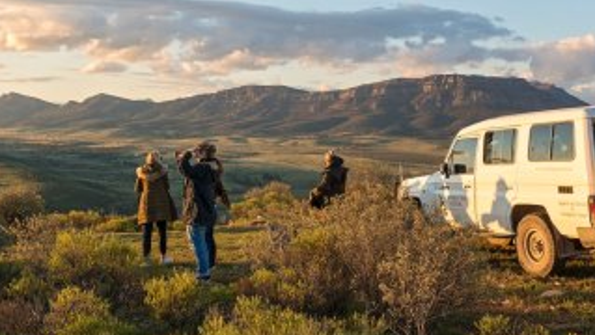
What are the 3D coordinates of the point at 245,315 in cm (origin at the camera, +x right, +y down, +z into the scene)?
(-43, 123, 602)

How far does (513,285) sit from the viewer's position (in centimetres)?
1019

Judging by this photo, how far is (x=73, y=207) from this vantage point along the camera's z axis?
5094 centimetres

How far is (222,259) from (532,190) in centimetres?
583

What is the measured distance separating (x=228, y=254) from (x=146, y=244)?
208 cm

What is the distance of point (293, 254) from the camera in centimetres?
878

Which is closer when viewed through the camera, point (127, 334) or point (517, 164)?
point (127, 334)

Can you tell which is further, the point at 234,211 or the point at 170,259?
the point at 234,211

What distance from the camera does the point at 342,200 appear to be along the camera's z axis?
1043cm

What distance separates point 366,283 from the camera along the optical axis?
811cm

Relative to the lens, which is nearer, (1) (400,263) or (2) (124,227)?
(1) (400,263)

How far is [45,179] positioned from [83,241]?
204ft

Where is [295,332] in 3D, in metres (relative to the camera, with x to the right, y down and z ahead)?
(-0.01, 1.14, 5.03)

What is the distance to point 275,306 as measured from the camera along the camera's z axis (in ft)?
24.7

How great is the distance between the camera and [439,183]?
1300 cm

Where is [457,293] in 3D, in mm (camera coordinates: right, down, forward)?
(1648, 1292, 7443)

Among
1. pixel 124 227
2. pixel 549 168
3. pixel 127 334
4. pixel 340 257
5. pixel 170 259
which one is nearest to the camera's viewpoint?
pixel 127 334

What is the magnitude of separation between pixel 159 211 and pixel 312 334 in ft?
24.8

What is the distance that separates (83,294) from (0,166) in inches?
2799

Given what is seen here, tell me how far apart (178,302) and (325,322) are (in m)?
2.52

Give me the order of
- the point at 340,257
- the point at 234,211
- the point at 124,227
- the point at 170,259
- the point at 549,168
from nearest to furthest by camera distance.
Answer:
the point at 340,257 < the point at 549,168 < the point at 170,259 < the point at 124,227 < the point at 234,211

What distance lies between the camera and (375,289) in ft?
26.5

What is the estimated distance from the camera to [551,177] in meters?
10.3
